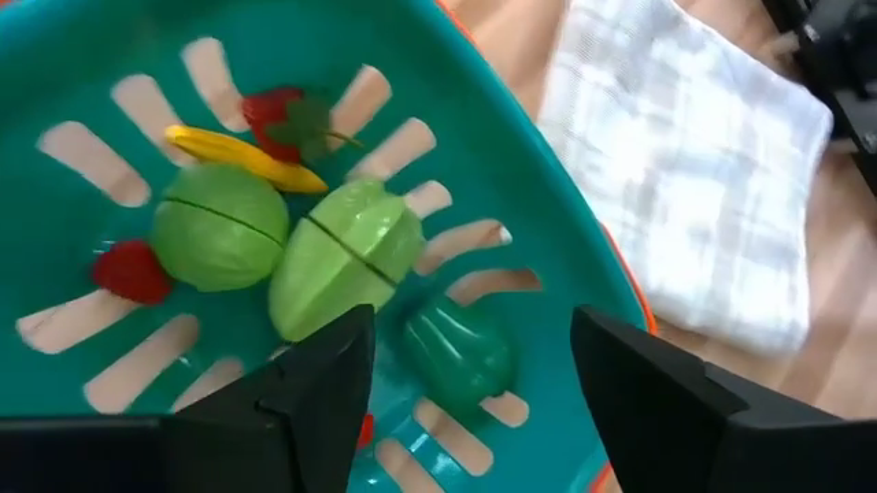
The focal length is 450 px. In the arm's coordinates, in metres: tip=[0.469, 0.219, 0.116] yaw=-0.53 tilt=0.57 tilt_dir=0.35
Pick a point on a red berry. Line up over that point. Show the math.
Red berry: at (281, 117)
Going straight down, the gripper lands at: (379, 309)
Gap right in the picture ≈ -0.045 m
Gap up in the picture ≈ 0.081 m
Picture right, in the arm's axes = (cos(yaw), sin(yaw)) = (cos(-0.53), sin(-0.53)) = (0.863, -0.506)
Picture up, in the arm's axes = (-sin(yaw), cos(yaw)) = (0.506, 0.863)
Move = gap right × picture right + gap up × picture up = -0.045 × (0.863, -0.506) + 0.081 × (0.506, 0.863) = (0.002, 0.093) m
New position = tip + move = (0.469, 0.219) + (0.002, 0.093) = (0.471, 0.312) m
Length of the move = √(0.002² + 0.093²) = 0.093 m
Already lined up (within 0.02 m)? 0.093 ≥ 0.02, so no
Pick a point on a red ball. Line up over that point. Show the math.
Red ball: at (130, 271)
Going straight down, the gripper lands at: (379, 309)
Gap right in the picture ≈ -0.099 m
Gap up in the picture ≈ 0.016 m
Picture right, in the arm's axes = (cos(yaw), sin(yaw)) = (cos(-0.53), sin(-0.53)) = (0.863, -0.506)
Picture up, in the arm's axes = (-sin(yaw), cos(yaw)) = (0.506, 0.863)
Move = gap right × picture right + gap up × picture up = -0.099 × (0.863, -0.506) + 0.016 × (0.506, 0.863) = (-0.077, 0.064) m
New position = tip + move = (0.469, 0.219) + (-0.077, 0.064) = (0.392, 0.283) m
Length of the move = √((-0.077)² + 0.064²) = 0.100 m
Already lined up (within 0.02 m)? 0.100 ≥ 0.02, so no
